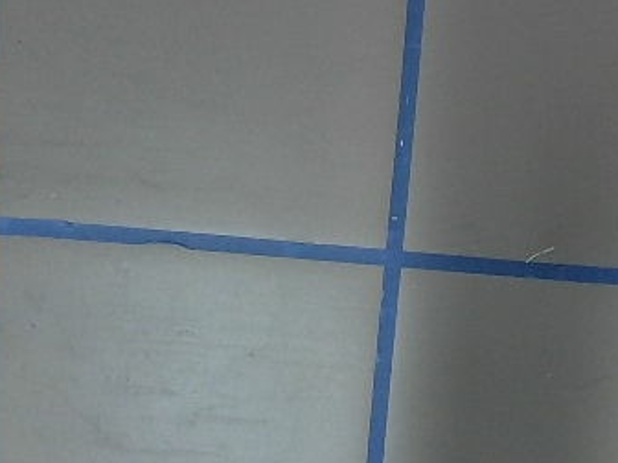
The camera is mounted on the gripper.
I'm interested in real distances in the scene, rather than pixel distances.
Judging from the image, how far is point 508,318 from point 589,285?
2.0 inches
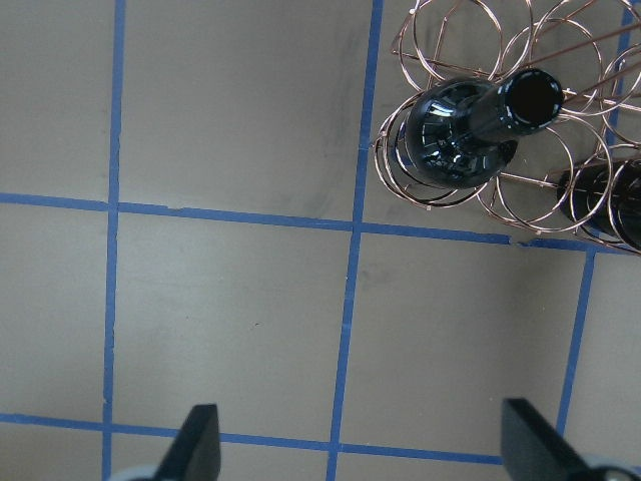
Judging from the image, how far is point 537,357 from point 14,360?
21.7 inches
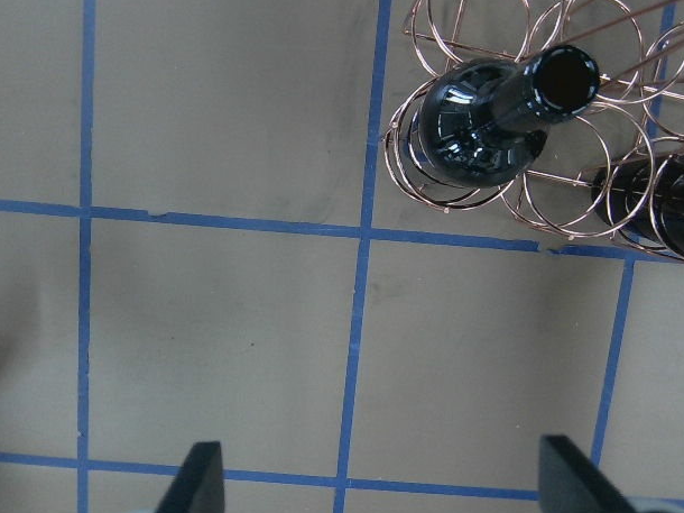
Judging from the image, how far is point 282,337 from point 76,443?
8.7 inches
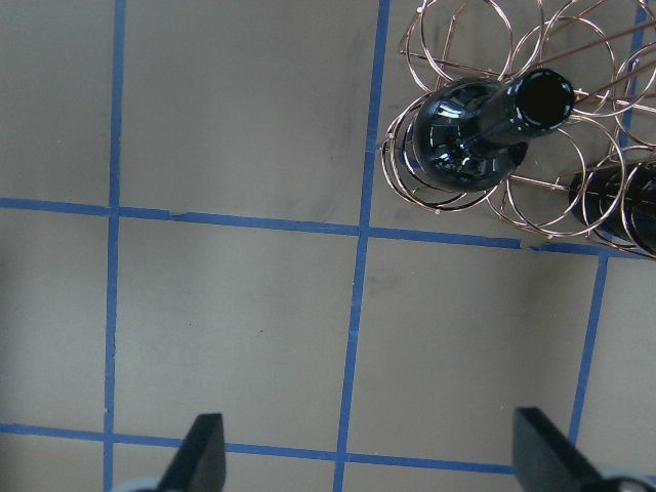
Judging from the image, how far is point 248,155 from point 346,407?
10.8 inches
